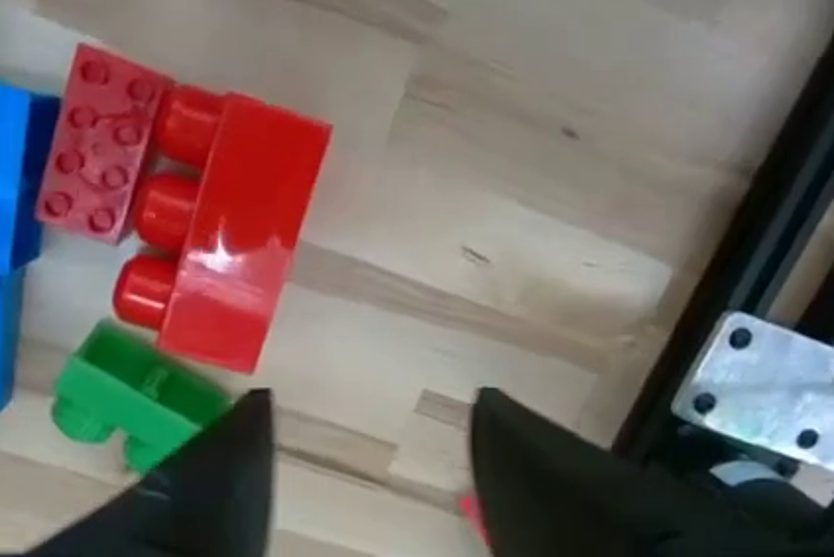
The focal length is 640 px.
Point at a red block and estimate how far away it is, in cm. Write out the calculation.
Pixel: (99, 156)
Opposite edges: (78, 233), (125, 61)
Apparent size = √((125 - 78)² + (233 - 61)²) = 178 px
Physical size ≈ 6.3 cm
Depth = focal length · physical size / apparent size = 640 · 6.3 / 178 = 22.7 cm
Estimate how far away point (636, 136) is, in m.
0.258
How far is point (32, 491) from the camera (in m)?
0.284
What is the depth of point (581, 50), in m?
0.247
